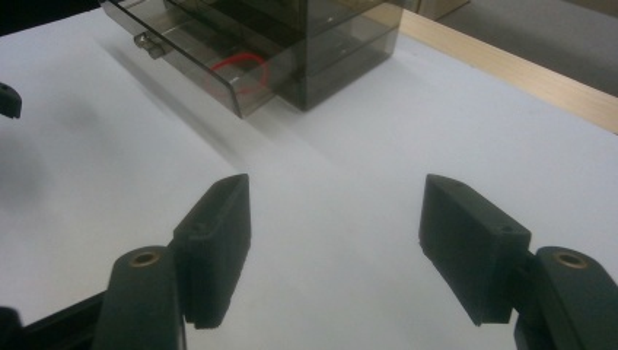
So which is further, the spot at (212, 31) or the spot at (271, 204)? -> The spot at (212, 31) is farther.
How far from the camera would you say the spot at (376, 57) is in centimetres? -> Approximately 31.8 cm.
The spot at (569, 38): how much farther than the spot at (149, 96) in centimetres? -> Around 120.2 cm, I think.
